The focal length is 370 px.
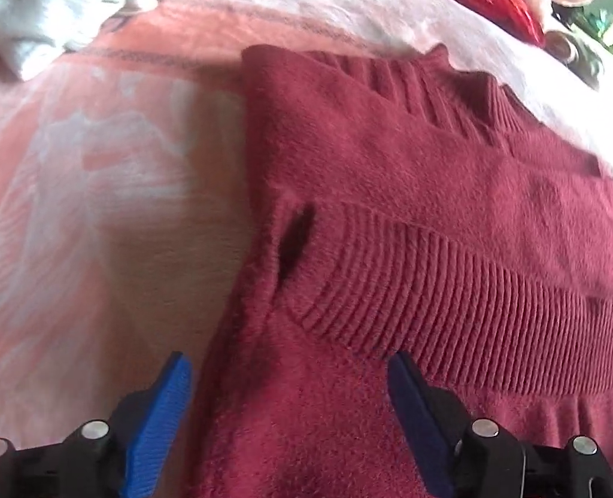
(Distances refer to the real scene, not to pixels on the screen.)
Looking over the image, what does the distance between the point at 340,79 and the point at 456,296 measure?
154 millimetres

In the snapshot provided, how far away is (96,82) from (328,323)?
23.0 cm

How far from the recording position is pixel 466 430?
0.237 ft

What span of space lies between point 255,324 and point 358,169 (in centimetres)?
10.2

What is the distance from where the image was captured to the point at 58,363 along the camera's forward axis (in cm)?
13.4

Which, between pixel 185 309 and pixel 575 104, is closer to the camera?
pixel 185 309

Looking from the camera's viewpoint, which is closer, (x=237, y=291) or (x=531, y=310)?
(x=237, y=291)

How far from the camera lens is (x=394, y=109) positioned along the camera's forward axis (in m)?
0.239

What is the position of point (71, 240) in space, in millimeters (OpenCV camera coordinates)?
(-120, -5, 162)

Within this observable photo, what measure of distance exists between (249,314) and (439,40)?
39.6 cm

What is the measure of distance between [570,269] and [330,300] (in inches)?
7.79

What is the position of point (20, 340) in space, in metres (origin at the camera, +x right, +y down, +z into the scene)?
(-0.136, 0.043, 0.132)

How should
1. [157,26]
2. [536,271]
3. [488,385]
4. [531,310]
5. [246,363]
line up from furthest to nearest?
1. [157,26]
2. [536,271]
3. [531,310]
4. [488,385]
5. [246,363]

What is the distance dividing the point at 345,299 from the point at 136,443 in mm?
107

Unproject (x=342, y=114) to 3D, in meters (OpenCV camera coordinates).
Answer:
(0.022, -0.081, 0.212)

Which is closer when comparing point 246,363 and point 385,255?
point 246,363

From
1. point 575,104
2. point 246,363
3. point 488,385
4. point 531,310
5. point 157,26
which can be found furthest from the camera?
point 575,104

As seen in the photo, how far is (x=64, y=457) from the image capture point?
0.056 metres

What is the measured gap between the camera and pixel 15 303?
139 millimetres

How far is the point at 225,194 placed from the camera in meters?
0.195

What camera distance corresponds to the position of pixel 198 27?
0.263 meters

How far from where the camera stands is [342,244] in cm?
16.8

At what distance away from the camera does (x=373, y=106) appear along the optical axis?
0.750 ft
